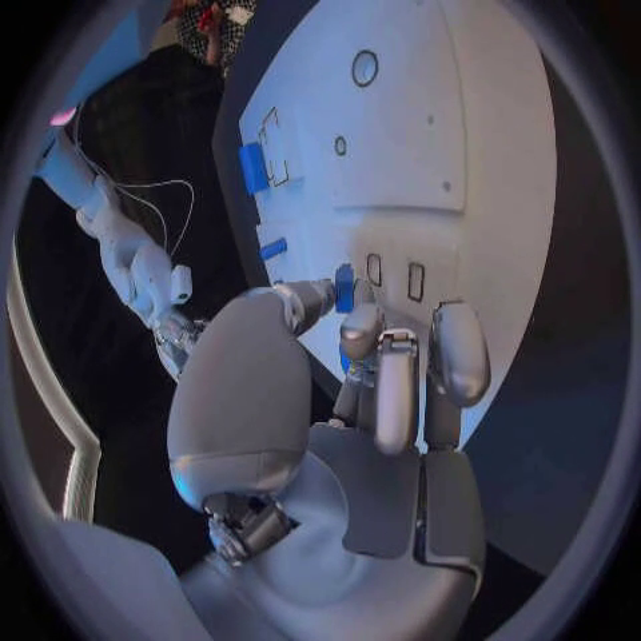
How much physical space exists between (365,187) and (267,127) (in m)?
0.13

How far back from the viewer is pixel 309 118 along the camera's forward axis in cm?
12.5

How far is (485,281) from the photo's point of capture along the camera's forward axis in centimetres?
8.1

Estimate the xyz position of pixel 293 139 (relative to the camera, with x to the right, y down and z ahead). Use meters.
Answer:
(-0.030, -0.144, 0.146)

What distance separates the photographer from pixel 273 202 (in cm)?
24.5

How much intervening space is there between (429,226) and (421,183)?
0.02 meters

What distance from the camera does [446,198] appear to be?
78mm

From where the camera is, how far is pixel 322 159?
137 mm

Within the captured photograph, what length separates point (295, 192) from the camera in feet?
0.63

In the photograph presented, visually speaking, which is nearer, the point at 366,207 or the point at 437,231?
the point at 437,231

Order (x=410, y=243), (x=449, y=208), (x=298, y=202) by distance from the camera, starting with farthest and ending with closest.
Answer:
(x=298, y=202)
(x=410, y=243)
(x=449, y=208)

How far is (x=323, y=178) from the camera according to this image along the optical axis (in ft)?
0.49

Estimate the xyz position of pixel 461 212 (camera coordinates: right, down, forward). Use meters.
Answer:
(0.078, -0.049, 0.079)

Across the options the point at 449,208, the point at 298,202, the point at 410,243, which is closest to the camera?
the point at 449,208

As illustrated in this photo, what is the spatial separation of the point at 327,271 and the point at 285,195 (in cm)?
10.1

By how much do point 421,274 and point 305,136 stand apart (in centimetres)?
14.6

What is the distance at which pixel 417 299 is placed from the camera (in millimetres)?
122

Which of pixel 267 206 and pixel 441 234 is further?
pixel 267 206

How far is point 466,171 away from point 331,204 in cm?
11.4

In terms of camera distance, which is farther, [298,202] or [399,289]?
[298,202]

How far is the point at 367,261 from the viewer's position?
0.481ft

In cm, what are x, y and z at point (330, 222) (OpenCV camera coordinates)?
(0.7, -7.6, 16.6)

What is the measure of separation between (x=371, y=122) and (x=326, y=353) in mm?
271
